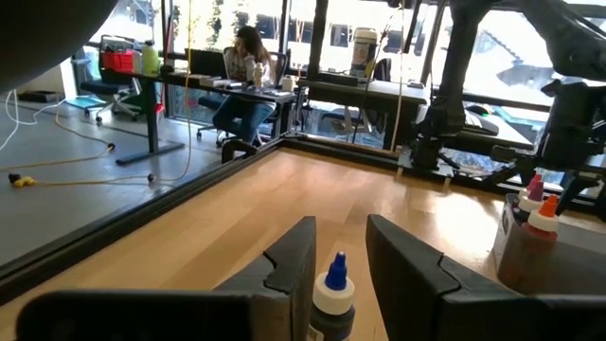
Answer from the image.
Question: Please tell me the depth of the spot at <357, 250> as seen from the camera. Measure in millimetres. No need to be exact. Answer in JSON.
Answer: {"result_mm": 409}

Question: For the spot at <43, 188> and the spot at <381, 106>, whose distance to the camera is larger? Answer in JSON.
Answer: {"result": "spot at <43, 188>"}

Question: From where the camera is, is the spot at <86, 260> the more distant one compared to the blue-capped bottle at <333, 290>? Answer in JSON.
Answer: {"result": true}

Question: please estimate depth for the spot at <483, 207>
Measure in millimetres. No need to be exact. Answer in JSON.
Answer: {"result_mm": 599}

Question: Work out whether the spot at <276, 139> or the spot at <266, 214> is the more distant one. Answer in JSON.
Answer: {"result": "spot at <276, 139>"}

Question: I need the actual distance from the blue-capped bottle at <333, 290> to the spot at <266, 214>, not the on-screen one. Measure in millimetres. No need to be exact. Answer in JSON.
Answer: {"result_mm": 281}

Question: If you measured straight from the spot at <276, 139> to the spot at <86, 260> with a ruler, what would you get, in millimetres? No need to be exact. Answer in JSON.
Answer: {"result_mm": 520}

